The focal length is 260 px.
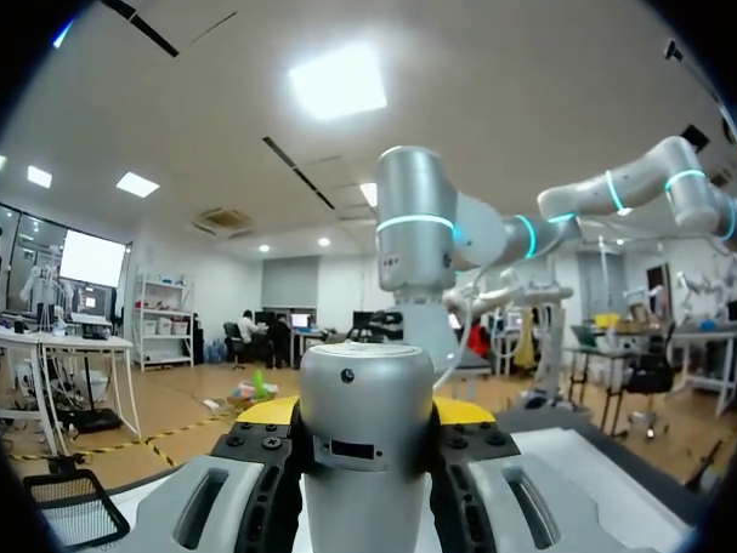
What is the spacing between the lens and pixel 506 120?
1720 mm

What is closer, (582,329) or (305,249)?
(582,329)

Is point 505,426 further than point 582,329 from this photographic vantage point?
No

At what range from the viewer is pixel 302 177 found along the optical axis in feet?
9.326

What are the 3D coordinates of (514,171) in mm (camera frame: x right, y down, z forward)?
(1671, -1234, 2453)

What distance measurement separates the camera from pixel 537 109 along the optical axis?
1478mm

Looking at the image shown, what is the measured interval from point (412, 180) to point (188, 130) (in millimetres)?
2577

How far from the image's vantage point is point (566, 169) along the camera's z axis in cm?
212.4

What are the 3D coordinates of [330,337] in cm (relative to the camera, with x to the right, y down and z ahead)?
(-68.5, 111.1, 455.3)

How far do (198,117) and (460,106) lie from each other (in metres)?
2.244

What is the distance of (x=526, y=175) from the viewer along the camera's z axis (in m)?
2.473

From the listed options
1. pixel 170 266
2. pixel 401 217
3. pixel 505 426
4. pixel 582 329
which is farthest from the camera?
pixel 170 266

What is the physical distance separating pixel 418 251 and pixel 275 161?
272.9 centimetres

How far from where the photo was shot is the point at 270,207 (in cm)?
355.4

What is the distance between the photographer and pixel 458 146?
2.205 meters

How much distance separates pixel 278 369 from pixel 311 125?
4.236m

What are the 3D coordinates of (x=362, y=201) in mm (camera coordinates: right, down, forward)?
(-86, -1054, 3526)

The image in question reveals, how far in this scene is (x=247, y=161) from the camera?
2392mm

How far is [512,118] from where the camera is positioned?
1.673 meters

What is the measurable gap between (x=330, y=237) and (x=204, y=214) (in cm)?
229.9

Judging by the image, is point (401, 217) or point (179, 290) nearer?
point (401, 217)

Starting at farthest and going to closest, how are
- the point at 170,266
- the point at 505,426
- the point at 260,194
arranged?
the point at 170,266, the point at 260,194, the point at 505,426

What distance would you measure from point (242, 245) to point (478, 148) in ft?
15.203
